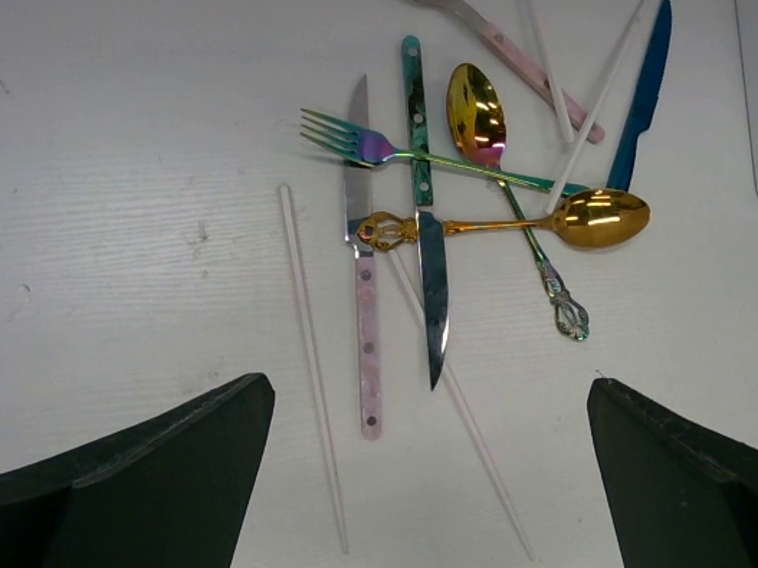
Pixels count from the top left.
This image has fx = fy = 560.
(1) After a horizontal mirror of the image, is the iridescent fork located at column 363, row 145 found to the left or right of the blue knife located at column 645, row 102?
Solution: right
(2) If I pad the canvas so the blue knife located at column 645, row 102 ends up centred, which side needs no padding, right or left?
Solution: left
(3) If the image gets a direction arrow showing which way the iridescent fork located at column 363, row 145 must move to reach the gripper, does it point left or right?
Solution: right
